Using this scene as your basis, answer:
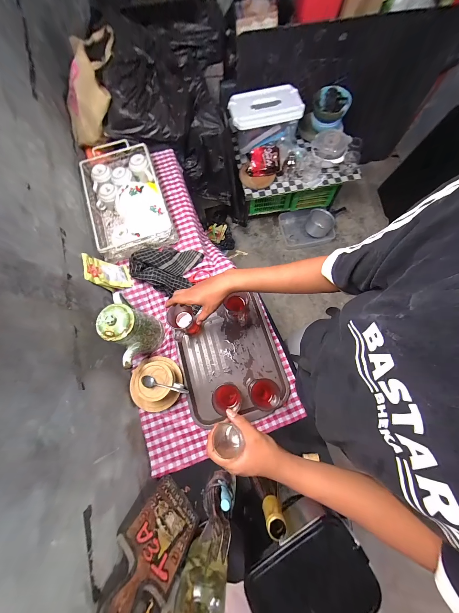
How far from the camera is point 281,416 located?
64.3cm

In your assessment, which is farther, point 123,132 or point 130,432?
point 123,132

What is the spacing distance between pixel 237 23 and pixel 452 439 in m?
1.706

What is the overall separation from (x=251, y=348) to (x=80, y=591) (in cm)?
56.3

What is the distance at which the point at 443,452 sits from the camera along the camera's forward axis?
0.182 m

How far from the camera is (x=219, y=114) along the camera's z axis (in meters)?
0.967

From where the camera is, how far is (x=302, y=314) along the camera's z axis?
149.2cm

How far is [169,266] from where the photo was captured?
2.394ft

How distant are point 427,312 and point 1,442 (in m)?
0.536

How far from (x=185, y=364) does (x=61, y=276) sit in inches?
16.21

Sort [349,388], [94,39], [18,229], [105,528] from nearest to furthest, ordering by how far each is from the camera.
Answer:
1. [349,388]
2. [105,528]
3. [18,229]
4. [94,39]

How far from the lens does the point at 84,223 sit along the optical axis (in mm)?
729

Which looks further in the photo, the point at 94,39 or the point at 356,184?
the point at 356,184

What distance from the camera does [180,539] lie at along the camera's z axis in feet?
1.629

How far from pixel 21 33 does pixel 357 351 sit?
1373 mm

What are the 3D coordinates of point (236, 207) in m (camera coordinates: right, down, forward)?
(0.047, -0.698, 1.523)

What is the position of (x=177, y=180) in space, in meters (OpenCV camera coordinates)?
(-0.206, -0.503, 0.860)

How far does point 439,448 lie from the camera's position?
0.609ft

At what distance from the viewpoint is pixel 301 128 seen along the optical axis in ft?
4.434

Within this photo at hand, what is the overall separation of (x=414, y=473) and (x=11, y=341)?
0.557 metres

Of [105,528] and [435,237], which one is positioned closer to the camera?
[435,237]

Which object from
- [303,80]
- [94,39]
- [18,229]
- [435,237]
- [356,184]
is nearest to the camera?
[435,237]

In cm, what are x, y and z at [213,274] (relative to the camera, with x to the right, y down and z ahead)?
(-5.9, -11.7, 78.6)
